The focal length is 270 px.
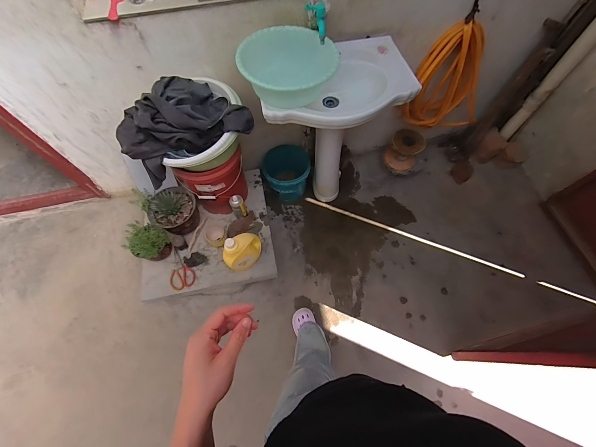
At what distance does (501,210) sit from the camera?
1621 millimetres

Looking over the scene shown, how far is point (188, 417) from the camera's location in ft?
0.932

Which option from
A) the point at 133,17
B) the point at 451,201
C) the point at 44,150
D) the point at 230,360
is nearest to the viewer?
the point at 230,360

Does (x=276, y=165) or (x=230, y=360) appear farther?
(x=276, y=165)

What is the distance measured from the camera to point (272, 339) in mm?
1342

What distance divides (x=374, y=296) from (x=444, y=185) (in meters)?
0.870

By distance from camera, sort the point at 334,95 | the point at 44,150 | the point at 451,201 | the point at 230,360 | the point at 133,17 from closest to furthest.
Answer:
1. the point at 230,360
2. the point at 133,17
3. the point at 334,95
4. the point at 44,150
5. the point at 451,201

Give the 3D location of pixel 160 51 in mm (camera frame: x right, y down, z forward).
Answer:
(-527, -659, 1025)

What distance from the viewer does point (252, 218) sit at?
143.4 centimetres

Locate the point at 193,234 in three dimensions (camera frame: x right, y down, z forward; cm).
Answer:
(-53.3, 5.7, 137.4)

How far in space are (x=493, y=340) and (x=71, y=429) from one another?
1.833 m

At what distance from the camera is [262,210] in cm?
148.4

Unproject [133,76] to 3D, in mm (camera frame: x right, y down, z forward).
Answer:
(-667, -596, 1090)

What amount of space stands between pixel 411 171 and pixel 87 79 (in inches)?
65.24

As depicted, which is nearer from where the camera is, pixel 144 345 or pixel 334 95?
pixel 334 95

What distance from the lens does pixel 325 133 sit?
1.250 meters

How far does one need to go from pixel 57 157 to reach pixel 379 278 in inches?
70.46

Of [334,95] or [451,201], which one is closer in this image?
[334,95]

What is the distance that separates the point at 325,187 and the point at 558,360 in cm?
114.3

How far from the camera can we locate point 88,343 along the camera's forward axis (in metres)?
1.306

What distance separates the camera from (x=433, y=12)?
1050 mm

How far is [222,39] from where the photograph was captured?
994mm

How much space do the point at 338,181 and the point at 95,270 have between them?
153.4cm
